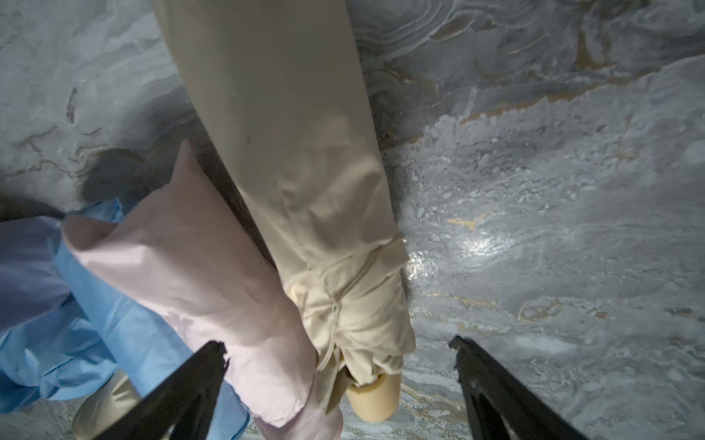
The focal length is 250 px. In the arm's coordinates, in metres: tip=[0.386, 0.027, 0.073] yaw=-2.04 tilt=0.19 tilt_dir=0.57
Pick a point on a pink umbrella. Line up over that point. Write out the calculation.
Pink umbrella: at (199, 258)
Spot straight below the gripper: (347, 334)
Gap right in the picture ~ -0.076 m
Gap up in the picture ~ 0.019 m
Picture right, in the arm's axes = (cos(yaw), sin(yaw)) = (cos(-2.04), sin(-2.04)) = (-0.452, -0.892)
Picture up, in the arm's axes = (-sin(yaw), cos(yaw)) = (0.892, -0.452)
Move = gap right * picture right + gap up * picture up = -0.076 * (-0.452, -0.892) + 0.019 * (0.892, -0.452) = (0.051, 0.059) m
Target = tip + move = (0.386, 0.027) + (0.051, 0.059) = (0.437, 0.086) m
Distance to move = sqrt(0.051**2 + 0.059**2) = 0.078 m
Lined up before moving (within 0.02 m)? 0.078 >= 0.02, so no
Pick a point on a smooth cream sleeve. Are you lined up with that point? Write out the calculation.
Smooth cream sleeve: at (274, 113)
Spot straight below the gripper: (347, 334)
Gap right in the picture ~ -0.022 m
Gap up in the picture ~ 0.081 m
Picture right, in the arm's axes = (cos(yaw), sin(yaw)) = (cos(-2.04), sin(-2.04)) = (-0.452, -0.892)
Picture up, in the arm's axes = (-sin(yaw), cos(yaw)) = (0.892, -0.452)
Move = gap right * picture right + gap up * picture up = -0.022 * (-0.452, -0.892) + 0.081 * (0.892, -0.452) = (0.082, -0.017) m
Target = tip + move = (0.386, 0.027) + (0.082, -0.017) = (0.468, 0.010) m
Distance to move = sqrt(0.082**2 + (-0.017)**2) = 0.084 m
Lined up (within 0.02 m)? 0.084 >= 0.02, so no
